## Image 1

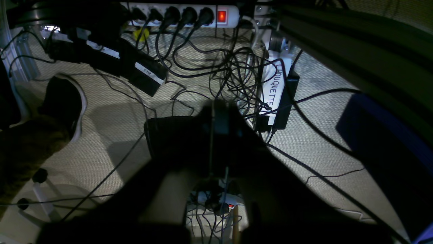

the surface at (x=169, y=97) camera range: 60.8 centimeters
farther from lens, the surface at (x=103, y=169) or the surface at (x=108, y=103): the surface at (x=103, y=169)
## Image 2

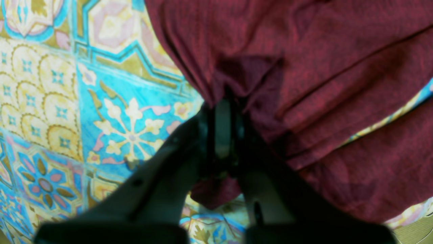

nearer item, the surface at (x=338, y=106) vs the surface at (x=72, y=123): the surface at (x=338, y=106)
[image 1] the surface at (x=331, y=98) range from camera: 63.8 centimeters
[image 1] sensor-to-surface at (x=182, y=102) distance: 61.3 centimeters
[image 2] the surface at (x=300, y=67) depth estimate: 9.6 centimeters
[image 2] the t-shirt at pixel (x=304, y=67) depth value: 9.6 centimeters
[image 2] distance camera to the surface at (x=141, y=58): 11.7 centimeters
